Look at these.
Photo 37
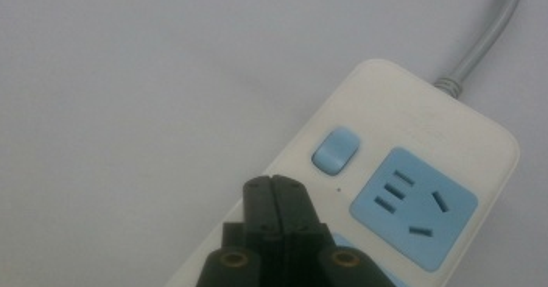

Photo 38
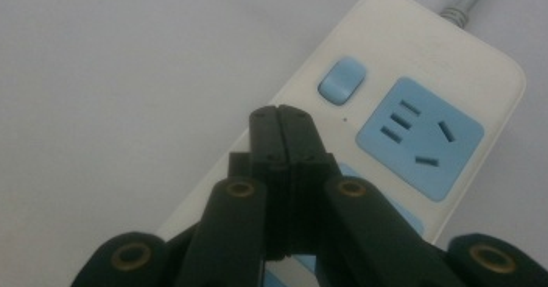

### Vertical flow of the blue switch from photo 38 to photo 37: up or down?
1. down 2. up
1.

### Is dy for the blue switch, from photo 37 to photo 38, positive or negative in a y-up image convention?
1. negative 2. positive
2.

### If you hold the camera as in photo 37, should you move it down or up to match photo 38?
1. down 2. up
1.

